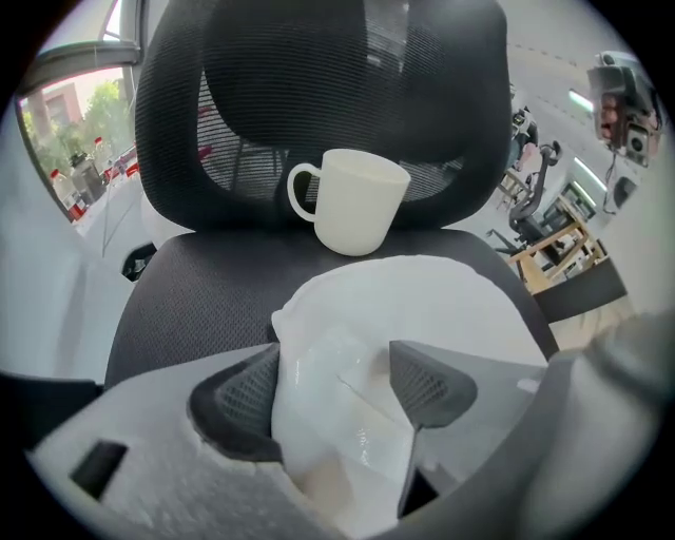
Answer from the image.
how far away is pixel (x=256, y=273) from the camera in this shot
Approximately 14 cm.
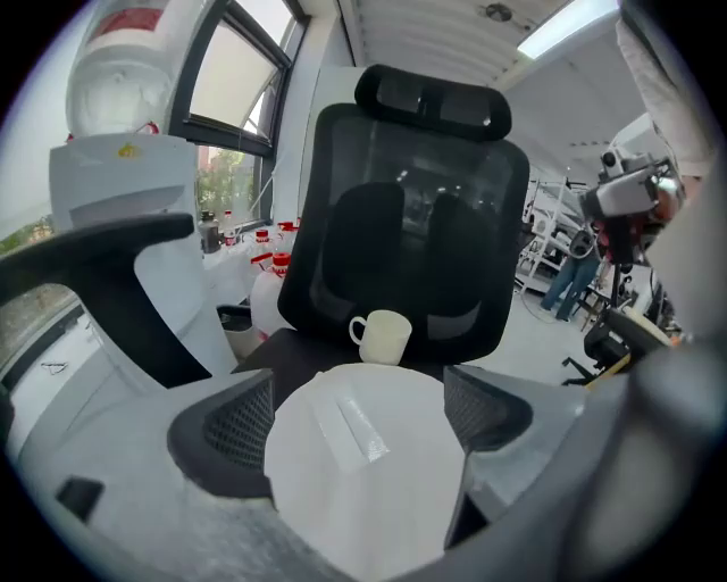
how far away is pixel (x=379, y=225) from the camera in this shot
Approximately 31 cm.
